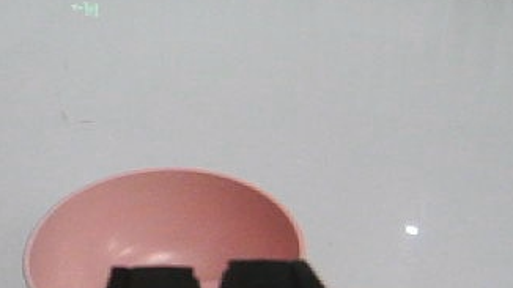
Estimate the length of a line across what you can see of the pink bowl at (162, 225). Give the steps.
Real size: about 13.7 cm
Opposite edges: (25, 278), (292, 219)
Apparent size = sqrt((292 - 25)^2 + (278 - 219)^2) = 273 px
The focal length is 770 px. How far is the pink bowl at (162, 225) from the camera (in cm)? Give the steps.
Distance from the camera = focal length * real size / apparent size = 770 * 13.7 / 273 = 38.6 cm
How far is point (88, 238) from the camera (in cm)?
41.0
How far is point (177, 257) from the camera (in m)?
0.424
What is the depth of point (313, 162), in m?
0.550
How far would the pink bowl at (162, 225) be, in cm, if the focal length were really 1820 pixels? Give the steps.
Distance from the camera = focal length * real size / apparent size = 1820 * 13.7 / 273 = 91.3 cm
